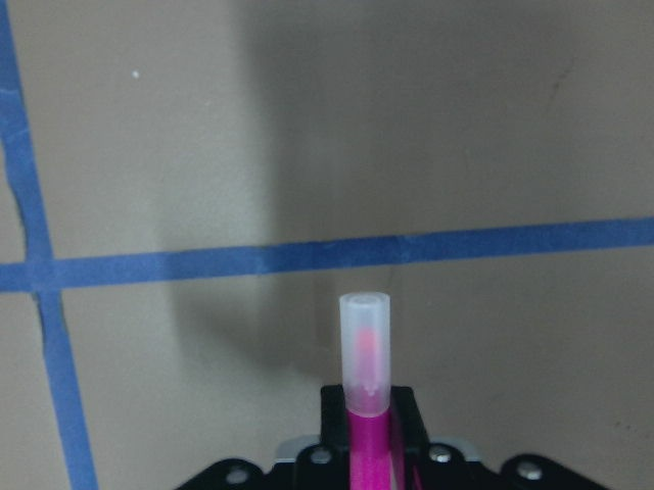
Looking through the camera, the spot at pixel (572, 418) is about 17.5 cm away.
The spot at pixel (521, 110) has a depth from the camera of 15.2 cm.
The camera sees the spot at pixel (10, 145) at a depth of 14.8 cm.
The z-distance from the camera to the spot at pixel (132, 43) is 14.3 cm.
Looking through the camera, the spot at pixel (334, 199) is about 15.5 cm away.
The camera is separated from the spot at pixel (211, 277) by 15.9 cm.
